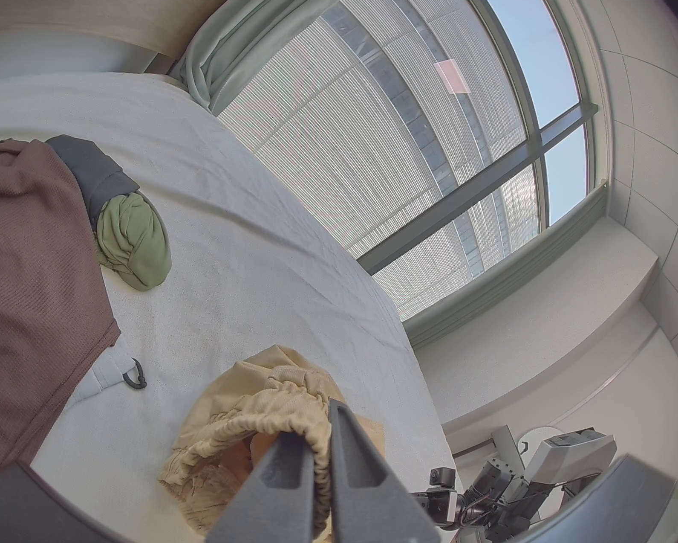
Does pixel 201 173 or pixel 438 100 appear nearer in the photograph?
pixel 201 173

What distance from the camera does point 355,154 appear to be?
46.59 inches

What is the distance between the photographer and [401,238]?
59.89 inches

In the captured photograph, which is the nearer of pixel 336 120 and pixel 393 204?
pixel 336 120

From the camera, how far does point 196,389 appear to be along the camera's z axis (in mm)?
193

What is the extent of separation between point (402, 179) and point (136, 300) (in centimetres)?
144.0

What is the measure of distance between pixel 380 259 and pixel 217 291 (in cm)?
133.0

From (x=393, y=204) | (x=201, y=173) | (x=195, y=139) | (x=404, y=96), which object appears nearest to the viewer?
(x=201, y=173)

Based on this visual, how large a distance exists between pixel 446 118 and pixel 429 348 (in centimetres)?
189.3

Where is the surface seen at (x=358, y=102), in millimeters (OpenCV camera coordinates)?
(118, -887, 1013)

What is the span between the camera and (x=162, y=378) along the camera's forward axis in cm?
16.7

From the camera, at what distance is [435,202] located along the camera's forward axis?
1466 millimetres

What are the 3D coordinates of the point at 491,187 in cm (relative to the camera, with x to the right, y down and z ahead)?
(104.1, -57.5, 131.4)

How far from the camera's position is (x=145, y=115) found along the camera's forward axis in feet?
1.18

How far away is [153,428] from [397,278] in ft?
5.56

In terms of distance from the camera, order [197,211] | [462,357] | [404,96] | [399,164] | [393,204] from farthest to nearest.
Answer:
[462,357] → [393,204] → [399,164] → [404,96] → [197,211]

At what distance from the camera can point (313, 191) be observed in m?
1.27

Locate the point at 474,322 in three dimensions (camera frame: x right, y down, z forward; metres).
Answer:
(1.305, 0.464, 1.914)

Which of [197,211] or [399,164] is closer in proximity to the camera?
[197,211]

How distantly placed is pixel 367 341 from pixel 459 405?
157.5 centimetres

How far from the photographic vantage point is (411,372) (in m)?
1.00

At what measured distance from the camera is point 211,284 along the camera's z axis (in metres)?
0.31

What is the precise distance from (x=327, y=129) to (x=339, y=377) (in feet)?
3.83
